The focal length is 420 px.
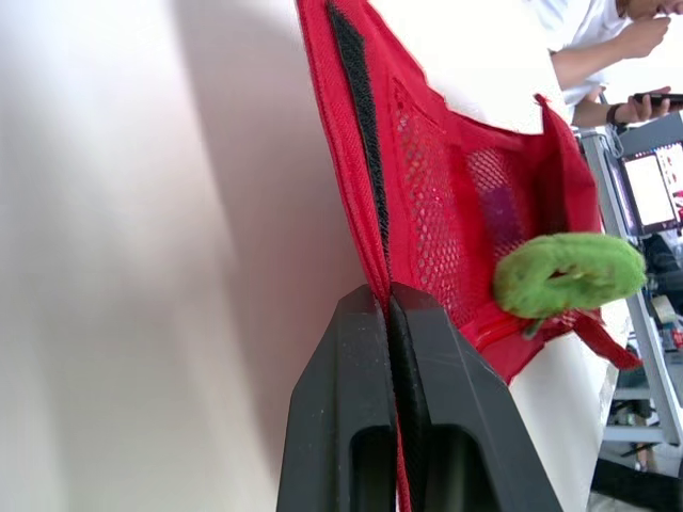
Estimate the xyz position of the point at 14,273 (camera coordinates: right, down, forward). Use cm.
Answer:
(-6.5, 0.3, 8.2)

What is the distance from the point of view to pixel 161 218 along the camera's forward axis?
0.350 ft

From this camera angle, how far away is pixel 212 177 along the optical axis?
12.2 cm

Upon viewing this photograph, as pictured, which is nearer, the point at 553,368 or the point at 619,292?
the point at 619,292

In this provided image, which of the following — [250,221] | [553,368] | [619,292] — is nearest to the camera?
[250,221]

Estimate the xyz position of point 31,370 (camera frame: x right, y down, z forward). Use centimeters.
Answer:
(-6.1, 2.2, 8.0)

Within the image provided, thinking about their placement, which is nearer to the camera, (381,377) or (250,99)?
(381,377)

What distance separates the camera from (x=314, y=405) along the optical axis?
0.061m

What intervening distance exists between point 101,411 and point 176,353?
0.066 ft

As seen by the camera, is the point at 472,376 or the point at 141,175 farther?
the point at 141,175

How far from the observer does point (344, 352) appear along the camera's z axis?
67mm

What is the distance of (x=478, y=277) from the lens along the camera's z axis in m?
0.209

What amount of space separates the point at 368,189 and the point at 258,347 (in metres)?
0.060

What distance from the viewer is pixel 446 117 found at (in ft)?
0.689

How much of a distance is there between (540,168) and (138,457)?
0.825 feet

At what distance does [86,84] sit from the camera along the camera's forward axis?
99 mm

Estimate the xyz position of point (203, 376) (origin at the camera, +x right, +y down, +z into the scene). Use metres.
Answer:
(-0.036, 0.030, 0.107)

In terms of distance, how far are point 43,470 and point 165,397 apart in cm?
2.6

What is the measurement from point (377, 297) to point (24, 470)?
0.074 metres

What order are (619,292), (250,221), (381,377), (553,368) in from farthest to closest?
(553,368), (619,292), (250,221), (381,377)

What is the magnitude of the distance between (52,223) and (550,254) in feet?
0.635

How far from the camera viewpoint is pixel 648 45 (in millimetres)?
924

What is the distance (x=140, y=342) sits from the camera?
0.320 ft
